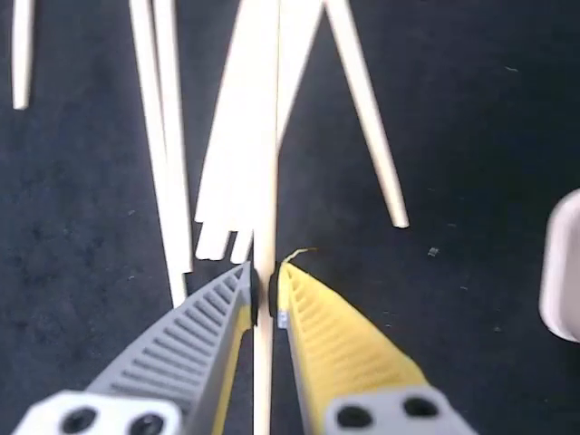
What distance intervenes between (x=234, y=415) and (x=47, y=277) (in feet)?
0.372

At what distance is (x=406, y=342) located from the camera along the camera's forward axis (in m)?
0.196

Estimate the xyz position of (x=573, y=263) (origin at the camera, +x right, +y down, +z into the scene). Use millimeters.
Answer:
(123, 22, 173)

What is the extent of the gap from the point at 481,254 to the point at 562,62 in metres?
0.085

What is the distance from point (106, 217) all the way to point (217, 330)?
0.366 ft

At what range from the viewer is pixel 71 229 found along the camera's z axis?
0.190 meters

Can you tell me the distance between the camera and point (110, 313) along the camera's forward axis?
0.654ft

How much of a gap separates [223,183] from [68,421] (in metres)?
0.121

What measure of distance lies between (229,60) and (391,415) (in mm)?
143

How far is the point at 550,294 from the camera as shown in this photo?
186 mm

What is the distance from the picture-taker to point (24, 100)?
0.178 m

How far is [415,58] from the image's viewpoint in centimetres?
16.8

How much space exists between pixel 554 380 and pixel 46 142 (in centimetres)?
25.9

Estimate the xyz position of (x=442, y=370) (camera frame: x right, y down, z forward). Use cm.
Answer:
(7.8, 7.6, 19.8)

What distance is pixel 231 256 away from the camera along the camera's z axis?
0.188 m

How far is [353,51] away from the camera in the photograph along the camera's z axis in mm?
167

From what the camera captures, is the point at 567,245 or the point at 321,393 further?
the point at 567,245

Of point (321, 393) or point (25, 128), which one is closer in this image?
point (321, 393)

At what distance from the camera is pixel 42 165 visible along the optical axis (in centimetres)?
18.4

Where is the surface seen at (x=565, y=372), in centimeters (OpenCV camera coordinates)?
(13.6, 7.7, 19.6)
